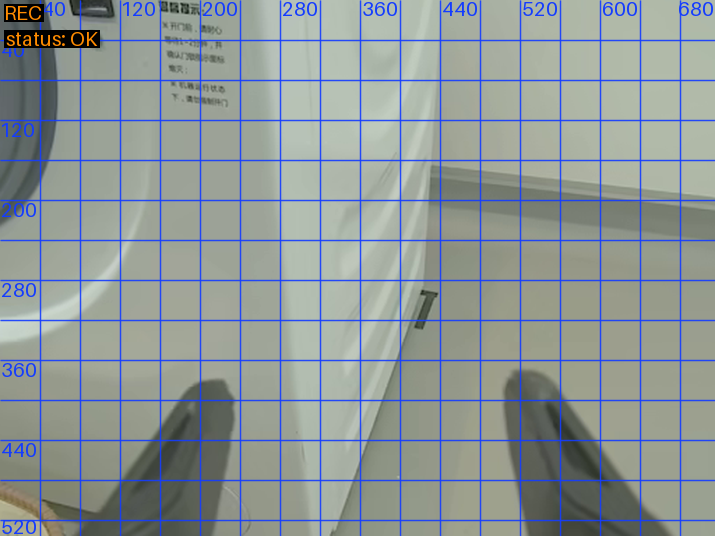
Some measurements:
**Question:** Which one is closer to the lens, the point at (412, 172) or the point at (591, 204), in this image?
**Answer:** The point at (412, 172).

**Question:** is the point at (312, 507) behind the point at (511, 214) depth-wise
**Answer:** No.

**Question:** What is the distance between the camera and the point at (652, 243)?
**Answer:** 100.8 centimeters.

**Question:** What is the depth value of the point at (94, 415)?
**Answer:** 52.5 centimeters.

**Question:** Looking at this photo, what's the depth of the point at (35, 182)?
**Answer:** 42.8 centimeters.

